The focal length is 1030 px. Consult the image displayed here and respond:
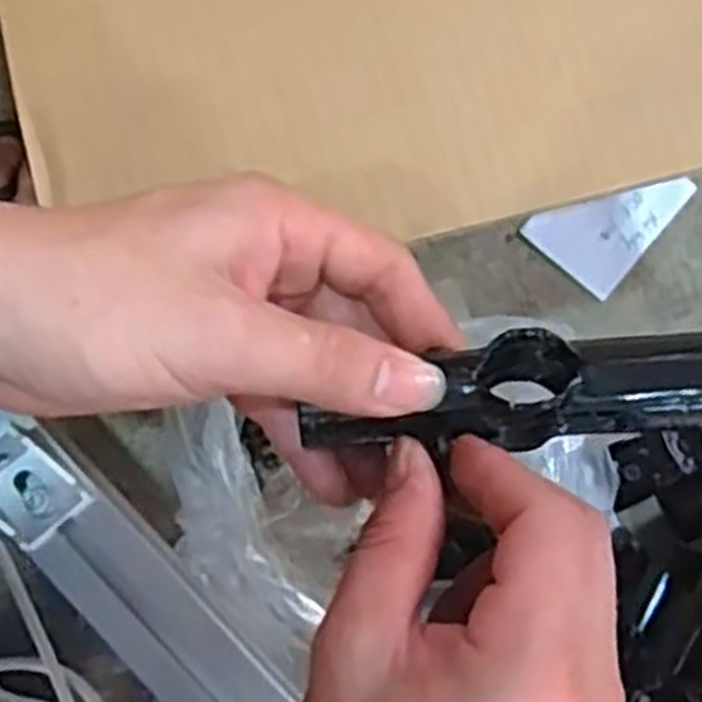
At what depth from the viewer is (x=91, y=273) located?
0.254 meters

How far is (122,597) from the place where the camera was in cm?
46.4

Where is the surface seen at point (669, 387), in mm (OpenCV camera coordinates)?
(95, 11, 300)

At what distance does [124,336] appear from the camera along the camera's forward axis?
0.254 metres

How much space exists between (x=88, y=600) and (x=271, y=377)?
0.242 metres

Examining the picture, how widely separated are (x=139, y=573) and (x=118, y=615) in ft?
0.065

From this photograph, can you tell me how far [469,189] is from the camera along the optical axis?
1.153 feet

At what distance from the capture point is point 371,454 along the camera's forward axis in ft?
1.033

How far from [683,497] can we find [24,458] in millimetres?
349

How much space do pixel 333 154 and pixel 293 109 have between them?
0.073 feet

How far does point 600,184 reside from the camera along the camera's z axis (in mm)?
351

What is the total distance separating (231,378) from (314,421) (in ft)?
0.149

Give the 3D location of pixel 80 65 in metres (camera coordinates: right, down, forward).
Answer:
(-0.093, -0.100, 0.374)

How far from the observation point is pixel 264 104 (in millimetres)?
363

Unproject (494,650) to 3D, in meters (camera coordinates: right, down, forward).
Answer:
(0.034, 0.069, 0.236)

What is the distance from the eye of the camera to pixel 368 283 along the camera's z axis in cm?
30.6

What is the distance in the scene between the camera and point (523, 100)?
35.6cm
